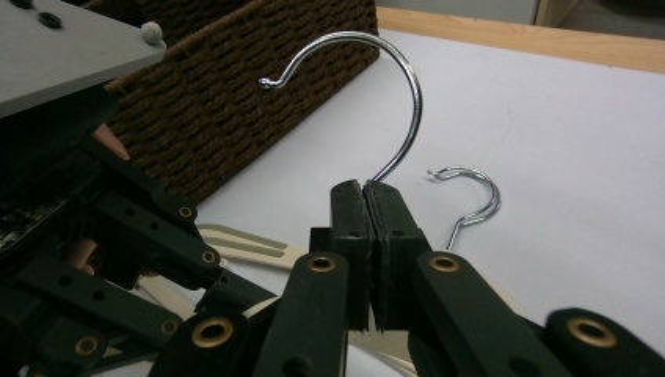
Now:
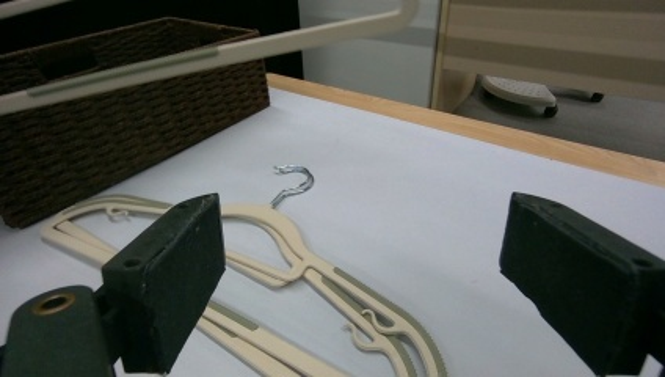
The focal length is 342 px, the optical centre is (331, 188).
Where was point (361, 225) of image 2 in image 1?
[633, 297]
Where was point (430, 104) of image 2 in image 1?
[535, 18]
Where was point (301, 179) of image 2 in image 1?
[479, 194]
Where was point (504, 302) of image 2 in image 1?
out of view
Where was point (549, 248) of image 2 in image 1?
on the gripper
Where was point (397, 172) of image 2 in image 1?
[651, 173]
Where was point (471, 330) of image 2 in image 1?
out of view
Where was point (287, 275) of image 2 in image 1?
out of view
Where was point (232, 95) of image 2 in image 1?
[335, 51]
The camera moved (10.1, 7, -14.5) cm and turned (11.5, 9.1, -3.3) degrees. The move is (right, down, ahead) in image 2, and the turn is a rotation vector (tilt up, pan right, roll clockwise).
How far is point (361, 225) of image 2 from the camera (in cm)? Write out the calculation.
Same point in image 1: (633, 297)
Lens distortion: small
Corrected for the turn = (633, 297) rotated by (-11.5, -9.1, 3.3) degrees = (560, 376)
Parallax in x = 560 − 361 = 199 px
Pixels from centre = 560 − 331 = 229 px
Depth = (focal length × move right − pixels from centre × move ahead) ÷ parallax = (342 × 10.1 − 229 × (-14.5)) ÷ 199 = (3454.2 − (-3320.5)) ÷ 199 = 6774.7 ÷ 199 = 34.0 cm
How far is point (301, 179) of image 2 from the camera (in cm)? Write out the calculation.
Same point in image 1: (479, 194)
Lens distortion: small
Corrected for the turn = (479, 194) rotated by (-11.5, -9.1, 3.3) degrees = (418, 269)
Parallax in x = 418 − 301 = 117 px
Pixels from centre = 418 − 331 = 87 px
Depth = (focal length × move right − pixels from centre × move ahead) ÷ parallax = (342 × 10.1 − 87 × (-14.5)) ÷ 117 = (3454.2 − (-1261.5)) ÷ 117 = 4715.7 ÷ 117 = 40.3 cm
